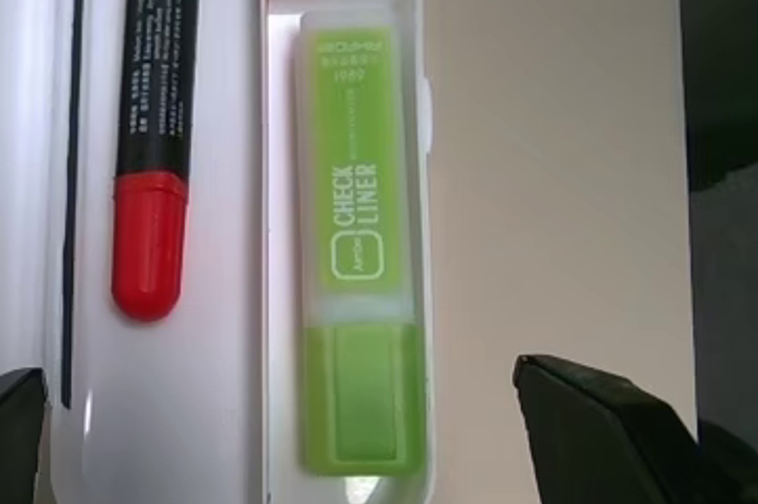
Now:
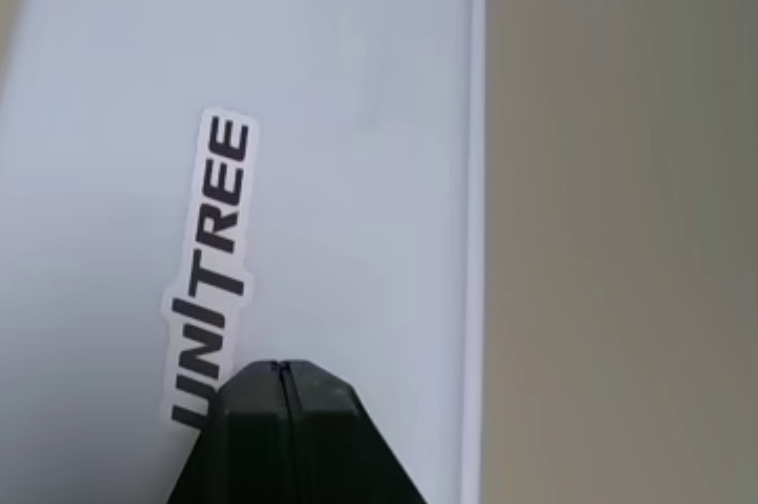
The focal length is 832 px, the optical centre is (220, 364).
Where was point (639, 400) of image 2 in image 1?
[543, 150]
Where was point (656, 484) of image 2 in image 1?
[557, 208]
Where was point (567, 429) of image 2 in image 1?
[492, 178]
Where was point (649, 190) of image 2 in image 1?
out of view
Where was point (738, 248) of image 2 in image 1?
[617, 27]
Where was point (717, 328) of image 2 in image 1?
[600, 90]
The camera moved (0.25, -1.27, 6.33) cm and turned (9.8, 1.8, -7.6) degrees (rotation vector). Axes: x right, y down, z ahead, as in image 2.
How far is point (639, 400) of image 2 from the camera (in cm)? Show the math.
Match in image 1: (543, 150)
Lens distortion: small
With the camera's turn undone = (543, 150) rotated by (-9.8, -1.8, 7.6) degrees = (521, 339)
Shift in x = 521 - 639 = -118 px
Pixels from centre = 521 - 220 = 301 px
Depth = (focal length * move right - pixels from centre * move ahead) / shift = (832 * 0.25 - 301 * 6.33) / (-118) = (208 - 1905.33) / (-118) = -1697.33 / (-118) = 14.4 cm
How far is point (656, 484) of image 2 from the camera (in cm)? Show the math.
Match in image 1: (557, 208)
Lens distortion: small
With the camera's turn undone = (557, 208) rotated by (-9.8, -1.8, 7.6) degrees = (531, 396)
Shift in x = 531 - 656 = -125 px
Pixels from centre = 531 - 220 = 311 px
Depth = (focal length * move right - pixels from centre * move ahead) / shift = (832 * 0.25 - 311 * 6.33) / (-125) = (208 - 1968.63) / (-125) = -1760.63 / (-125) = 14.1 cm
